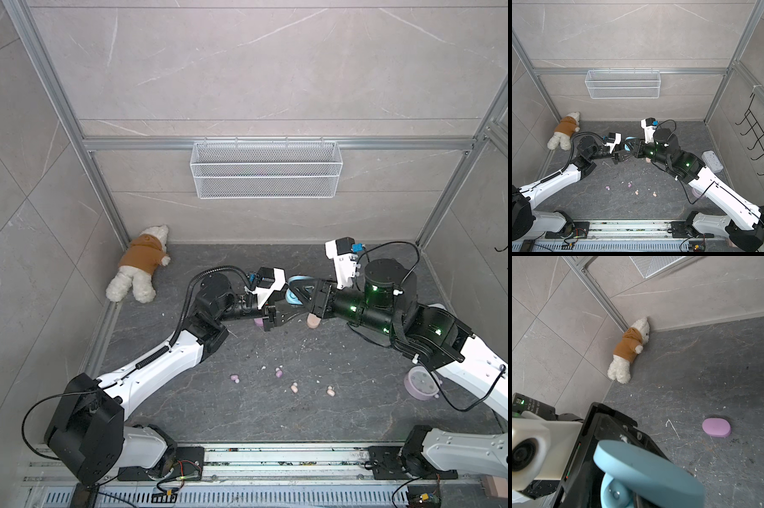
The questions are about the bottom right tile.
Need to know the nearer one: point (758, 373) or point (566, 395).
Point (758, 373) is nearer the lens.
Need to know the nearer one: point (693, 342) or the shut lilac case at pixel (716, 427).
The shut lilac case at pixel (716, 427) is nearer the lens.
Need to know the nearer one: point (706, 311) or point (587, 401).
Point (706, 311) is nearer the lens.
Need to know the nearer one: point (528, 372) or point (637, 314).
Point (528, 372) is nearer the lens.
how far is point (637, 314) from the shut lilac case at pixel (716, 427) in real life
Just about 58.4cm.
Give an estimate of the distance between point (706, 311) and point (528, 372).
approx 71.5cm
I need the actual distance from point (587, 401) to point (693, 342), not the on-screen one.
They're about 54.3cm apart.
